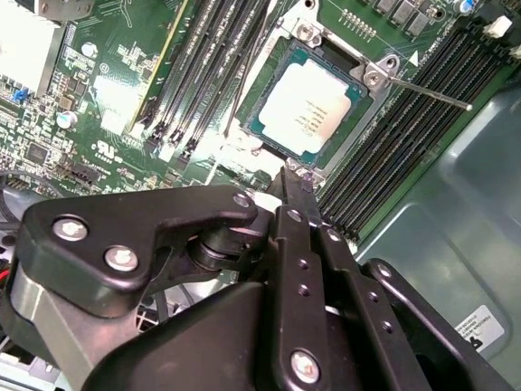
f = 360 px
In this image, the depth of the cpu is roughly 20 centimeters.
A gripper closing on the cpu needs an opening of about 4 centimeters.
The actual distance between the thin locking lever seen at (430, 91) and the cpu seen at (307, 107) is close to 7 centimeters.
